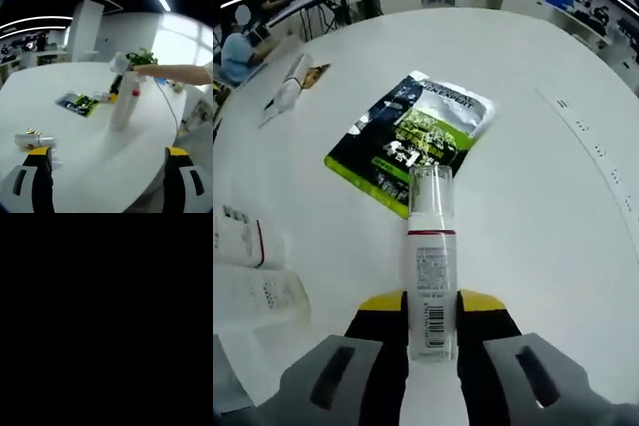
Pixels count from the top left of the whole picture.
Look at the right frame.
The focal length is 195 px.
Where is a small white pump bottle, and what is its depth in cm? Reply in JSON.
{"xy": [430, 261], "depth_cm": 10.2}
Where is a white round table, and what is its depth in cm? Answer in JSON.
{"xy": [576, 214], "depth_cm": 15.5}
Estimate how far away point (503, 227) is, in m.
0.15
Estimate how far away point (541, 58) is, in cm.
25.4
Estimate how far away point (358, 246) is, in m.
0.14
